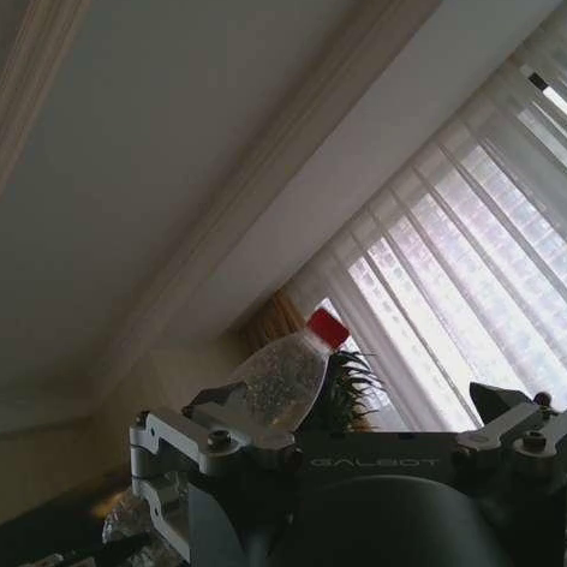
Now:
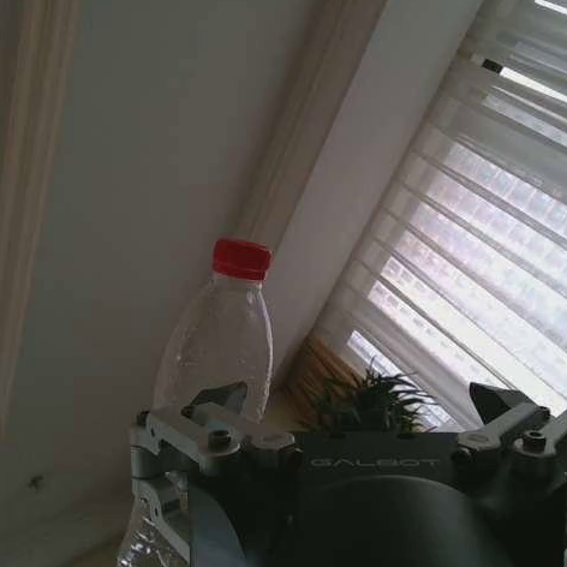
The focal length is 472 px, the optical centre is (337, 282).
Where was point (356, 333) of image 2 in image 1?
[327, 300]
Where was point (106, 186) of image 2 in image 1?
[121, 81]
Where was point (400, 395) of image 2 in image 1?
[351, 372]
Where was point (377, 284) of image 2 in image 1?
[361, 259]
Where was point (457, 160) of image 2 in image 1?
[472, 161]
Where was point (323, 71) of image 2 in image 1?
[372, 32]
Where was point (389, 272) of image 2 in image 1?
[376, 251]
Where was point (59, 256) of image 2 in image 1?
[54, 137]
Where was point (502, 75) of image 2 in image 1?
[545, 94]
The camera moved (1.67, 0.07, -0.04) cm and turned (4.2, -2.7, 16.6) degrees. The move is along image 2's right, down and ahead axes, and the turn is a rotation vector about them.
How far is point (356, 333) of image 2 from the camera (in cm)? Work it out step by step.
Same point in image 1: (327, 300)
Lens distortion: small
With the camera's turn undone = (327, 300) rotated by (-4.2, 2.7, -16.6) degrees = (360, 333)
Shift in x = 360 − 356 = 4 px, too small to triangulate
Depth ≈ 307.1 cm
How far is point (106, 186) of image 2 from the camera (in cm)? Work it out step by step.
Same point in image 1: (121, 81)
Lens distortion: small
With the camera's turn undone = (121, 81) rotated by (-4.2, 2.7, -16.6) degrees = (111, 187)
Shift in x = 111 − 106 = 5 px, too small to triangulate
Depth ≈ 169.9 cm
